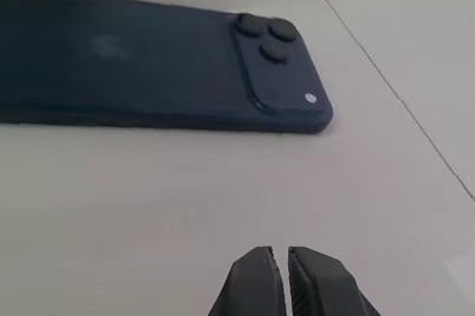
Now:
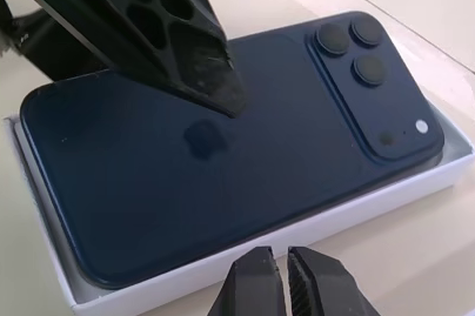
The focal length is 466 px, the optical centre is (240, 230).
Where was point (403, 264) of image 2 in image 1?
out of view
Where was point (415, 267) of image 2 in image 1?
out of view
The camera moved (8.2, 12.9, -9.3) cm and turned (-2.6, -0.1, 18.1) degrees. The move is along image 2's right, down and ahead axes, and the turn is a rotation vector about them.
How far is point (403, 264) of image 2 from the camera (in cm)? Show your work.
In image 1: out of view, so can't triangulate
Depth ≈ 19.6 cm
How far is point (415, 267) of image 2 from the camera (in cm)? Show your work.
In image 1: out of view, so can't triangulate
Depth ≈ 19.6 cm
